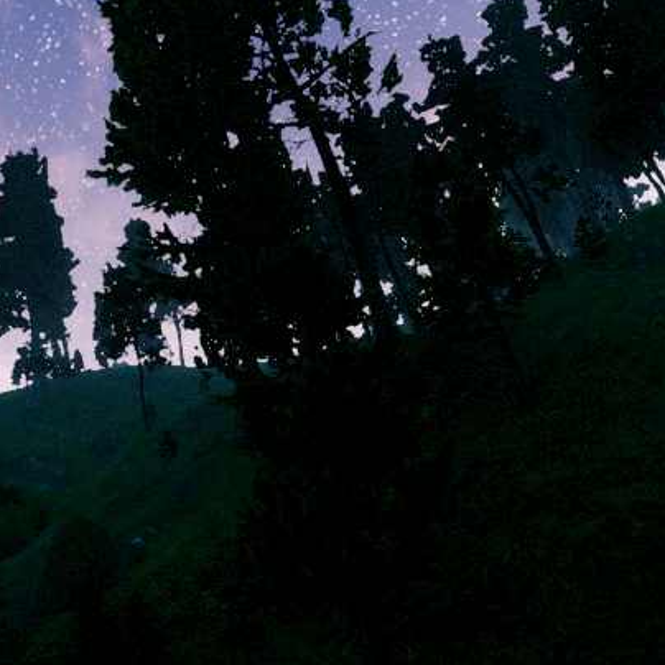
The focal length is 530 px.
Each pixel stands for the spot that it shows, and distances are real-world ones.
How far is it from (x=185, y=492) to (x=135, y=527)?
6334mm

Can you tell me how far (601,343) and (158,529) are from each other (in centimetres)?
3347

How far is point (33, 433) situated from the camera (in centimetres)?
7734

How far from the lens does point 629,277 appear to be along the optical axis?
43418mm

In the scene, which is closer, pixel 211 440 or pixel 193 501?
pixel 193 501

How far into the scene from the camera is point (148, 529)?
132 feet

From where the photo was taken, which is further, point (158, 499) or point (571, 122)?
point (571, 122)

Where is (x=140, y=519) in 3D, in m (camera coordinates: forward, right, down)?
(40.81, -14.90, 14.15)

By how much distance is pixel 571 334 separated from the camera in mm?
38023

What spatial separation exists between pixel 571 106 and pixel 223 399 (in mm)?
84392

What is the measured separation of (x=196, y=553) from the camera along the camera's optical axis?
1415 inches

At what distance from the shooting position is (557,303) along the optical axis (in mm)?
44215

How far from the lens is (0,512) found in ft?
186

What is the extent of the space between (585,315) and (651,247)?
22.5 m

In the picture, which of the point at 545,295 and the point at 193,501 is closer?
the point at 193,501

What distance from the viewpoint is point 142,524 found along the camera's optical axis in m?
40.4

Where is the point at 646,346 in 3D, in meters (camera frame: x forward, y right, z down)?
(32.18, 17.45, 0.57)

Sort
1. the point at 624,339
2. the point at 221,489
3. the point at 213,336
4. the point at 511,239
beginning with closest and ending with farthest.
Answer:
the point at 624,339 < the point at 213,336 < the point at 221,489 < the point at 511,239

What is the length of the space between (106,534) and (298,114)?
39107mm

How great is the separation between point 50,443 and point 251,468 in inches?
1652

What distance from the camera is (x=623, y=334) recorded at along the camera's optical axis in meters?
35.1

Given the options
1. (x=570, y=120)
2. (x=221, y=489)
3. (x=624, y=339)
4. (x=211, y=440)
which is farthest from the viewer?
(x=570, y=120)

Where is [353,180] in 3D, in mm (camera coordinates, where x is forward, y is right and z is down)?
(68691, 2449, -20333)
